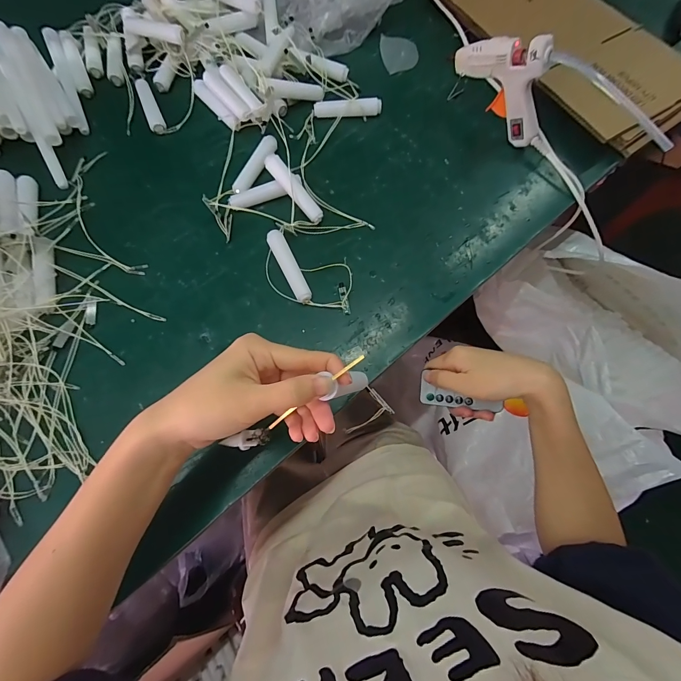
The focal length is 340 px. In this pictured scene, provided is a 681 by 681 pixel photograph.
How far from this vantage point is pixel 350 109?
45.6 cm

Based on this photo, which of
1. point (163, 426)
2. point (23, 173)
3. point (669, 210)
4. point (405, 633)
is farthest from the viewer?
point (669, 210)

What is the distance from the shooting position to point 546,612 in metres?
0.23

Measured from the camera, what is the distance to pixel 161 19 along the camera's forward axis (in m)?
0.47

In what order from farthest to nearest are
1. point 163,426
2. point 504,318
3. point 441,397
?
point 504,318 → point 441,397 → point 163,426

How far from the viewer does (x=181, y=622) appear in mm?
873

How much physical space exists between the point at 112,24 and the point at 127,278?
42.9 centimetres

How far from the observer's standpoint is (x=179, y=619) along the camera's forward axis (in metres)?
0.87

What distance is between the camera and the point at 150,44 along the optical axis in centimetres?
48.8

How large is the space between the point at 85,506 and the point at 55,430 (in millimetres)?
174

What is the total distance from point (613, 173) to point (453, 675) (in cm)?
180.4

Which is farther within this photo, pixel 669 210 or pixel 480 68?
pixel 669 210

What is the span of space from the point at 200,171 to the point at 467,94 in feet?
1.27

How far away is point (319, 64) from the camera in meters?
0.47

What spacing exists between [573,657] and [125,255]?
0.51 metres

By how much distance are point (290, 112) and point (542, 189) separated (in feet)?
1.15

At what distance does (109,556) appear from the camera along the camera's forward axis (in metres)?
0.23

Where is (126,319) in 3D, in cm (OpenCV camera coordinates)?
(-23.6, -2.3, 37.1)

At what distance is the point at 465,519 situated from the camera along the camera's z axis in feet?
1.44

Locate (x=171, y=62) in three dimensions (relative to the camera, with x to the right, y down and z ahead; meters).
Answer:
(-0.237, -0.390, 0.473)

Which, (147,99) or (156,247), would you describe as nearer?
(156,247)

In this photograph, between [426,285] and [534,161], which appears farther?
[534,161]

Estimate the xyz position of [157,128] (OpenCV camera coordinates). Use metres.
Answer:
(-0.240, -0.278, 0.442)
